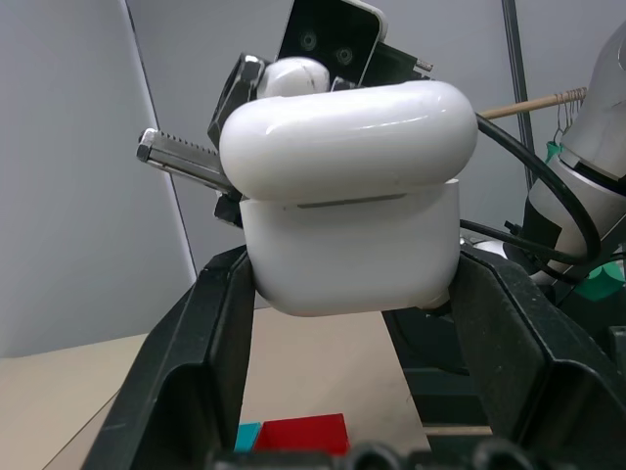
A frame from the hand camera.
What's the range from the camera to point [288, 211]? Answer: Looking through the camera, point [288, 211] is about 3.3in away.
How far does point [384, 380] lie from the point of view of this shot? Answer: In camera coordinates, point [384, 380] has a depth of 16.0in.
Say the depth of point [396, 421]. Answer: The z-distance from the camera to point [396, 421] is 13.3in.
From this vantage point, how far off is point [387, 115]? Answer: Looking through the camera, point [387, 115] is about 2.7in away.
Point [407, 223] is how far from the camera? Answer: The camera is separated from point [407, 223] by 3.3in.
